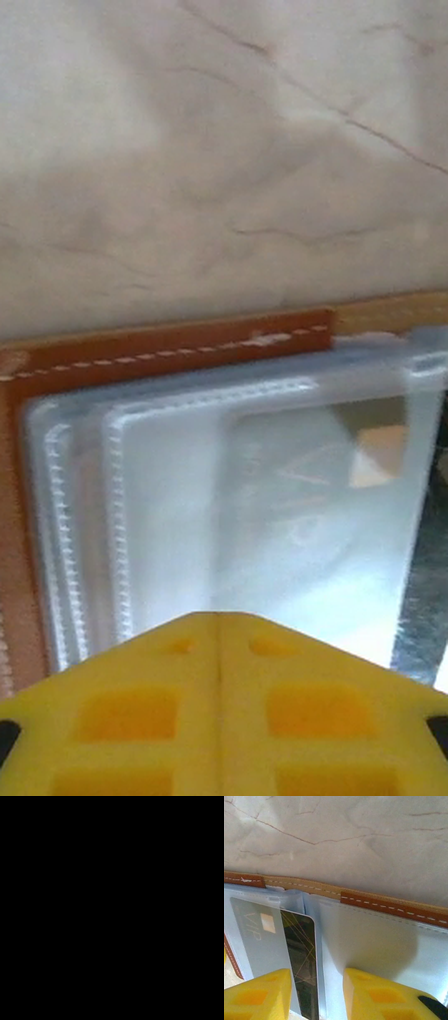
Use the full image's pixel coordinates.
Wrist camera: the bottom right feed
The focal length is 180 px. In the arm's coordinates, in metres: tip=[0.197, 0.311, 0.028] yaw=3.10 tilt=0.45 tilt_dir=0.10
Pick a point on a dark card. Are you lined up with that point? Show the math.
Dark card: pixel (299, 950)
Going straight down, the gripper lands at: (321, 970)
Error right in the image ≈ -0.011 m
Error up in the image ≈ 0.011 m
Image right, in the arm's axes = (cos(yaw), sin(yaw)) = (cos(3.10), sin(3.10)) = (-0.999, 0.042)
Image up, in the arm's axes = (-sin(yaw), cos(yaw)) = (-0.042, -0.999)
Move = error right * image right + error up * image up = -0.011 * (-0.999, 0.042) + 0.011 * (-0.042, -0.999) = (0.011, -0.011) m
Goal = tip + move = (0.197, 0.311) + (0.011, -0.011) = (0.208, 0.300) m
Length of the move = sqrt(0.011^2 + (-0.011)^2) = 0.016 m
Lined up (within 0.02 m)? 0.016 < 0.02, so yes
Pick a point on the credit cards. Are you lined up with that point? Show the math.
Credit cards: pixel (262, 931)
Going straight down, the gripper lands at: (321, 970)
Error right in the image ≈ -0.037 m
Error up in the image ≈ 0.014 m
Image right, in the arm's axes = (cos(yaw), sin(yaw)) = (cos(3.10), sin(3.10)) = (-0.999, 0.042)
Image up, in the arm's axes = (-sin(yaw), cos(yaw)) = (-0.042, -0.999)
Move = error right * image right + error up * image up = -0.037 * (-0.999, 0.042) + 0.014 * (-0.042, -0.999) = (0.036, -0.016) m
Goal = tip + move = (0.197, 0.311) + (0.036, -0.016) = (0.233, 0.295) m
Length of the move = sqrt(0.036^2 + (-0.016)^2) = 0.039 m
Lined up (within 0.02 m)? 0.039 >= 0.02, so no
